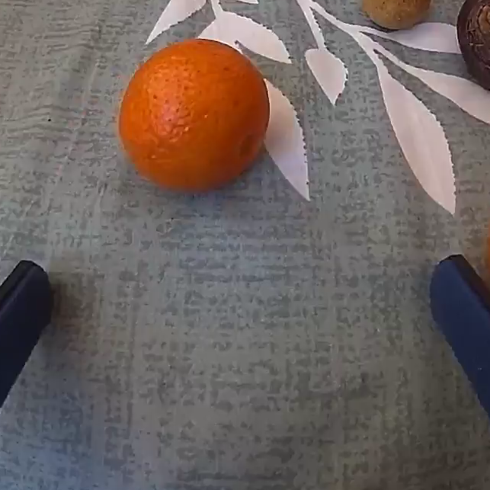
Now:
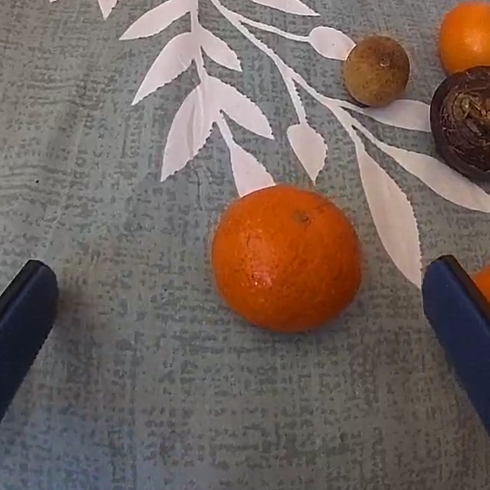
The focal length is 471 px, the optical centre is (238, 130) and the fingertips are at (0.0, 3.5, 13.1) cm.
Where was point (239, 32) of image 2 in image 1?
out of view
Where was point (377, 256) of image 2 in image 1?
[404, 180]
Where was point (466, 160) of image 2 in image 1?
out of view
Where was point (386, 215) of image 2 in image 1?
[413, 137]
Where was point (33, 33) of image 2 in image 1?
out of view
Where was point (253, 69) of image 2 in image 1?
[269, 0]
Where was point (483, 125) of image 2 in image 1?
out of view
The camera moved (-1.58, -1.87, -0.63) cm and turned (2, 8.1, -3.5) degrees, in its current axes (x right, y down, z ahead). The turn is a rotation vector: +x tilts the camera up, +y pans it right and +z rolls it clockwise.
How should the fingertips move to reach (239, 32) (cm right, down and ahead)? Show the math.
Match in image 1: out of view, so can't triangulate
Depth ≈ 19.3 cm
Right of the camera = (x - centre x) × depth / focal length = (239 - 238) × 19.3 / 471 = 0.0 cm
Down from the camera = (y - centre y) × depth / focal length = (32 - 130) × 19.3 / 471 = -4.0 cm
Offset = (right, down, depth) - fingertips = (0.0, -4.0, 19.3) - (0.0, 3.5, 13.1) = (0.0, -7.5, 6.2) cm
If I closed now, would that point be between the fingertips? no
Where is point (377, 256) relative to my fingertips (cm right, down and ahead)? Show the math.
Match in image 1: (404, 180)
Lens distortion: too large to triangulate
Depth ≈ 14.0 cm
Right of the camera ≈ 4.4 cm
Down from the camera ≈ 4.0 cm
Offset = (right, down, depth) - fingertips = (4.4, 4.0, 14.0) - (0.0, 3.5, 13.1) = (4.4, 0.5, 0.9) cm
If I closed now, would that point be between the fingertips? maybe
